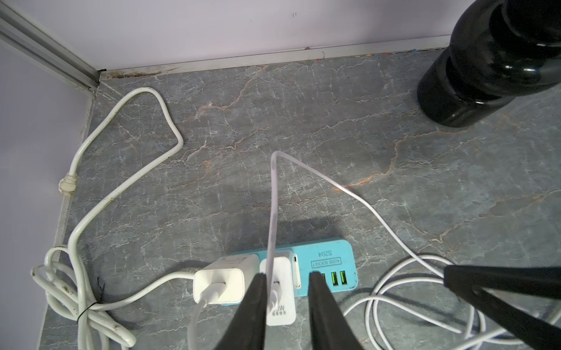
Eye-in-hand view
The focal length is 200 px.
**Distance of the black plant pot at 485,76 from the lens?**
around 7.4 inches

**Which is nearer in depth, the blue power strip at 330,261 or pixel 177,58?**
the blue power strip at 330,261

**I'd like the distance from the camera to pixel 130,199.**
around 11.8 inches

